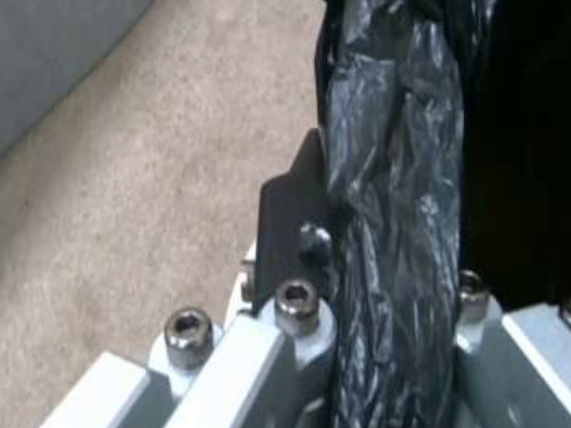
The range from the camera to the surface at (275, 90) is 54 centimetres.
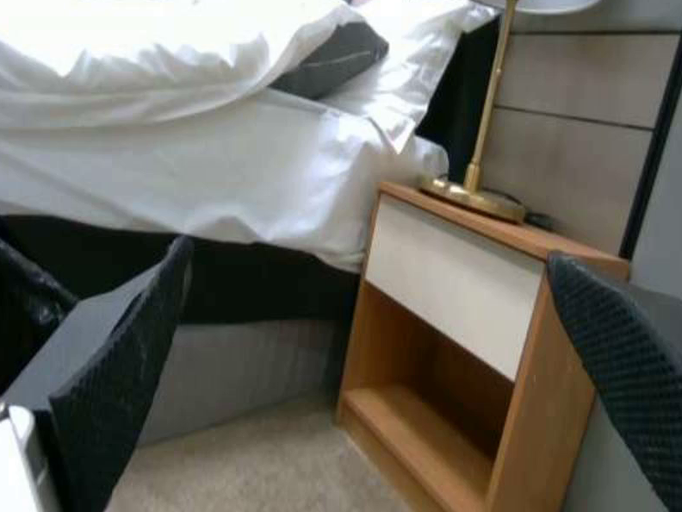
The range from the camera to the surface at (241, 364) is 83 centimetres.
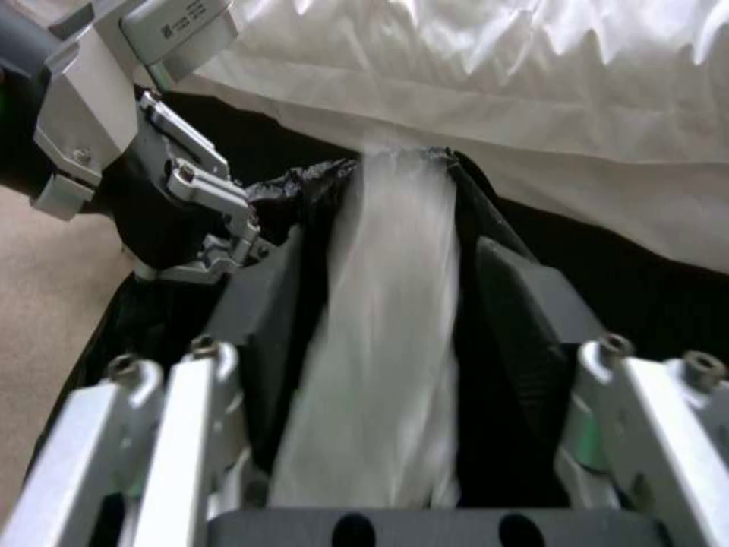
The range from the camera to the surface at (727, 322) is 39 centimetres.
